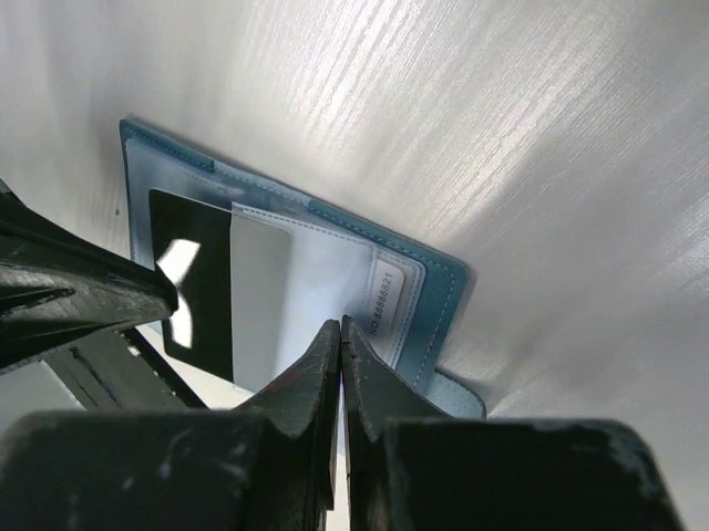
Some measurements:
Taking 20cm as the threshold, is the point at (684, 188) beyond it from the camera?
No.

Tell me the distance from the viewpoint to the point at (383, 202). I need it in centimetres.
13.3cm.

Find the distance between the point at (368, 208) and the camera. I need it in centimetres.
About 13.6cm from the camera.

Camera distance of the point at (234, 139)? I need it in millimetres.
Roughly 155mm.

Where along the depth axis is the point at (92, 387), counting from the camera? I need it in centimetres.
Approximately 30.2cm.

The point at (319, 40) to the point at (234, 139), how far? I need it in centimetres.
It comes to 4.9cm.

